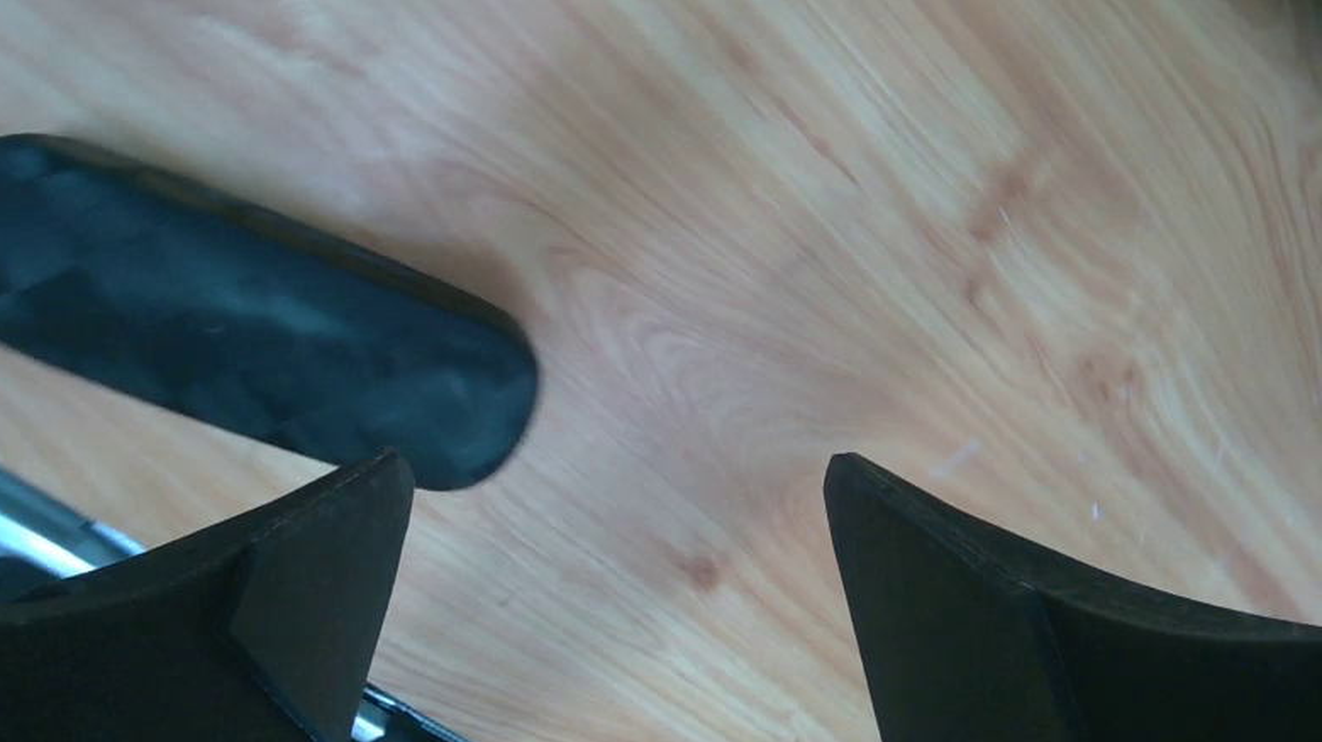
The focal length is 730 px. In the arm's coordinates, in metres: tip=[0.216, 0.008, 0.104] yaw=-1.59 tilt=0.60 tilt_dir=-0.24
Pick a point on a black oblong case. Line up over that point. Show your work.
Black oblong case: pixel (151, 283)
Where the gripper would land: (573, 343)
Gap right in the picture ≈ -0.111 m
Gap up in the picture ≈ 0.027 m
Picture right, in the arm's axes = (cos(yaw), sin(yaw)) = (cos(-1.59), sin(-1.59)) = (-0.019, -1.000)
Picture up, in the arm's axes = (-sin(yaw), cos(yaw)) = (1.000, -0.019)
Move = gap right * picture right + gap up * picture up = -0.111 * (-0.019, -1.000) + 0.027 * (1.000, -0.019) = (0.029, 0.110) m
Target = tip + move = (0.216, 0.008) + (0.029, 0.110) = (0.245, 0.118) m
Distance to move = sqrt(0.029^2 + 0.110^2) = 0.114 m
Lined up to begin with (within 0.02 m)? 0.114 >= 0.02, so no
